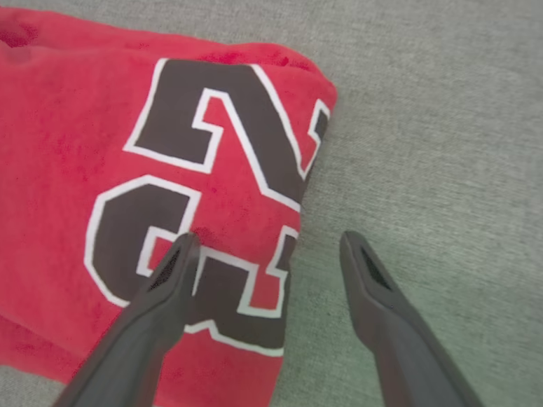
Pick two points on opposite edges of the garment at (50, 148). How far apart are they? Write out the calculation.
Physical span ≈ 15.1 cm
Edges: (6, 364), (78, 19)
Span in pixels = √((78 − 6)² + (364 − 19)²) = 352 px
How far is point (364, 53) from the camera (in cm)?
15.8
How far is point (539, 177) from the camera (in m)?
0.136
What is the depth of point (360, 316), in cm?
8.8
